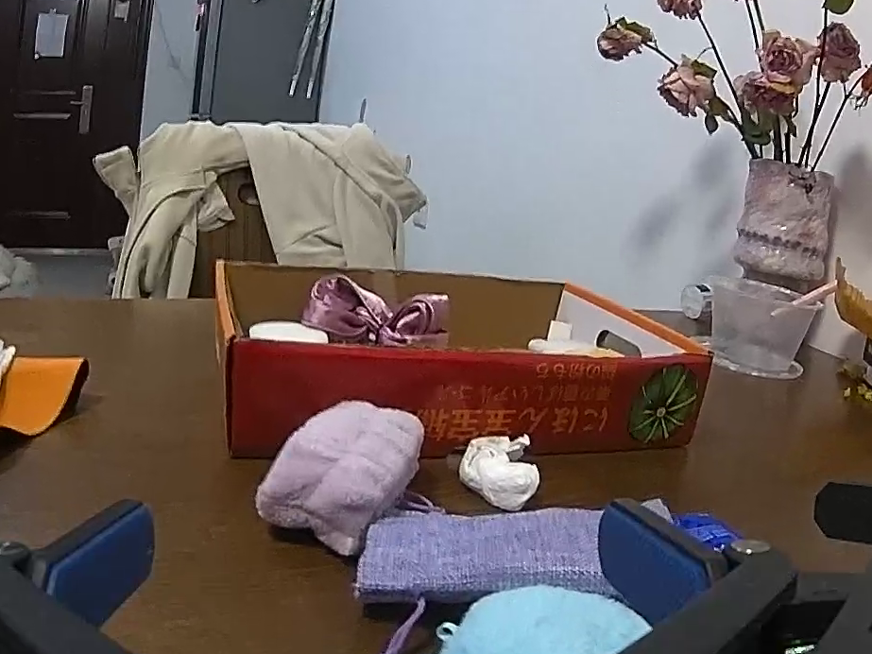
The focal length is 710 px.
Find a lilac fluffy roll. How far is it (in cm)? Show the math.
Pixel: (342, 475)
Opposite edges: (286, 440), (401, 500)
Size in the image = √((401 − 286)² + (500 − 440)²) = 130 px
True size ≈ 5.9 cm
Distance = focal length × true size / size in the image = 710 × 5.9 / 130 = 32.2 cm
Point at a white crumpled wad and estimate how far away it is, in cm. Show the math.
Pixel: (501, 471)
Opposite edges: (457, 473), (538, 473)
Size in the image = 538 − 457 = 81 px
True size ≈ 4.5 cm
Distance = focal length × true size / size in the image = 710 × 4.5 / 81 = 39.4 cm
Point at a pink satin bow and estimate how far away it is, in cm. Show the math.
Pixel: (378, 313)
Opposite edges: (307, 302), (447, 330)
Size in the image = √((447 − 307)² + (330 − 302)²) = 143 px
True size ≈ 11.3 cm
Distance = focal length × true size / size in the image = 710 × 11.3 / 143 = 56.1 cm
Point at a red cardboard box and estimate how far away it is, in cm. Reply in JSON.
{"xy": [458, 398], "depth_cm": 41.3}
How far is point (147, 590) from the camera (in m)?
0.268
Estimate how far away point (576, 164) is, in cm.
141.8
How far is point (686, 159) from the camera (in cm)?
111.9
